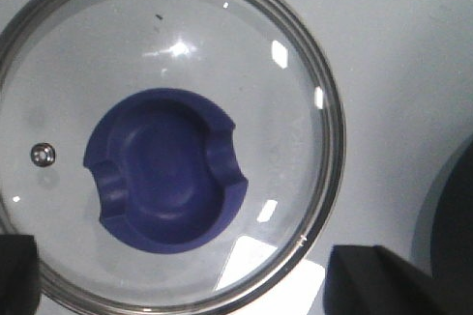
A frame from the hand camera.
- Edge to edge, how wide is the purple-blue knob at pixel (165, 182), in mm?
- Probably around 53 millimetres.
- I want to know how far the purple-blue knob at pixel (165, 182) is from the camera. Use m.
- It's about 0.181 metres away.
